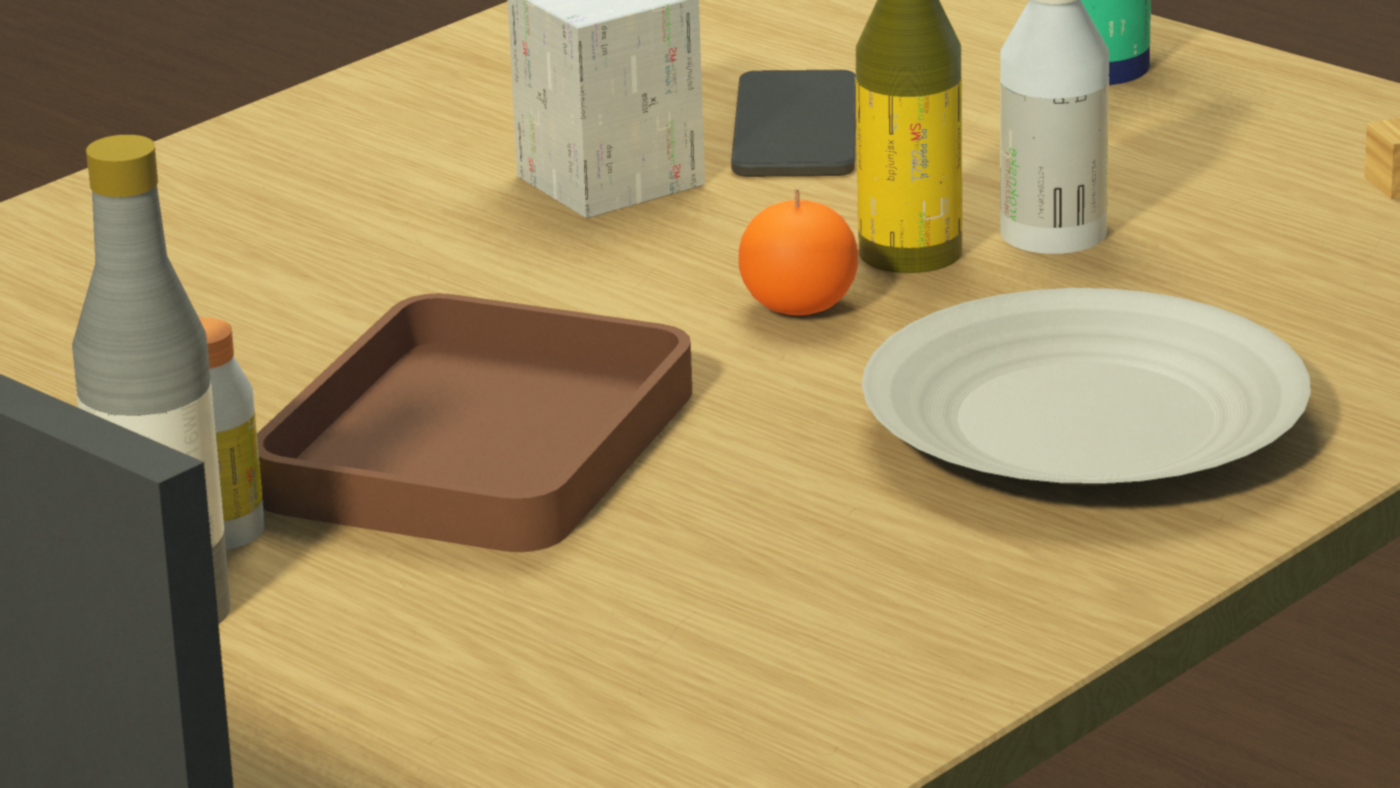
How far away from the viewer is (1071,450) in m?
2.080

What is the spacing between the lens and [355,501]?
203.3 cm

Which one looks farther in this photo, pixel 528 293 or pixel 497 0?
pixel 497 0

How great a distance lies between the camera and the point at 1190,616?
193.9cm

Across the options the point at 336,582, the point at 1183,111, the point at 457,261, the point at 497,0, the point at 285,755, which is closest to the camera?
the point at 285,755

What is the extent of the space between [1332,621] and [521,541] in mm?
1419

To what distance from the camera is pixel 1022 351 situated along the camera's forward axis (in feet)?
7.130

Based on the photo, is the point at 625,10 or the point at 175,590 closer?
the point at 175,590

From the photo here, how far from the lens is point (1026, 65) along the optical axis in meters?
2.260

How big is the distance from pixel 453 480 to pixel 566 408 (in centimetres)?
9.3

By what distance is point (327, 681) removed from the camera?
1907mm

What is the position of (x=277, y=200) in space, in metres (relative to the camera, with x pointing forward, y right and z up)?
(2.398, -0.237, 0.109)

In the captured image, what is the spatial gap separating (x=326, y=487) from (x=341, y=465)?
5.7cm

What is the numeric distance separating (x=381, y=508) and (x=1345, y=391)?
0.490 m

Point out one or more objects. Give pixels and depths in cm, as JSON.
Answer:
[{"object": "plate", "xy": [1086, 385], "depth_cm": 214.5}]

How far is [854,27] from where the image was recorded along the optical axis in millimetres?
2612

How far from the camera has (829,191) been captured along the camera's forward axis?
2386mm

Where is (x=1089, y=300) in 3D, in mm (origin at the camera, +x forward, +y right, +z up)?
(2195, 200, 48)
